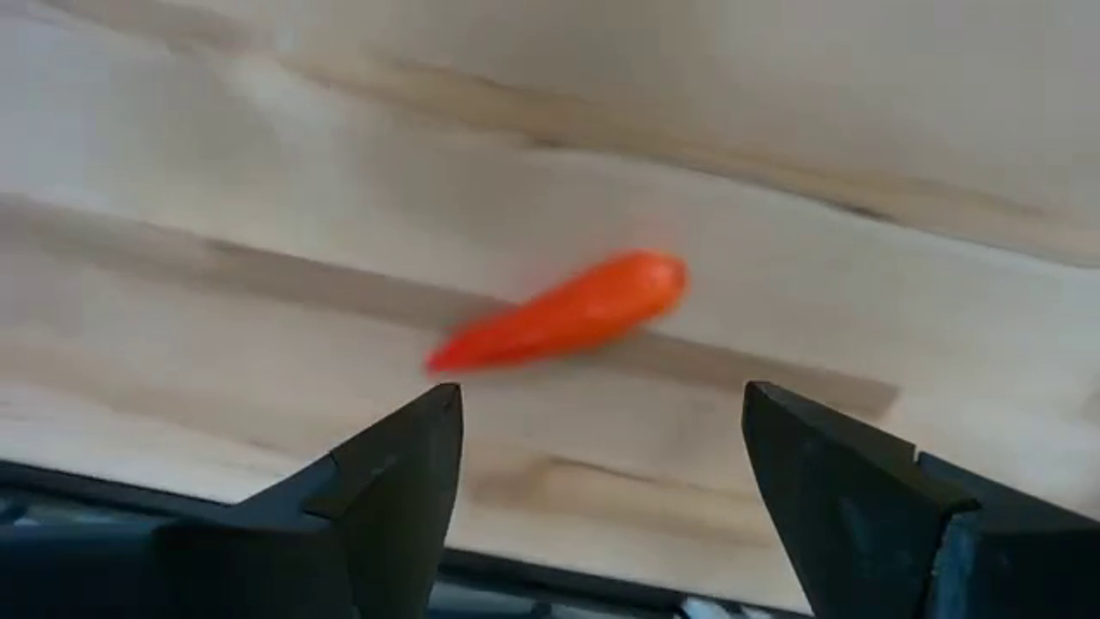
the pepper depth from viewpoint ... 4 inches
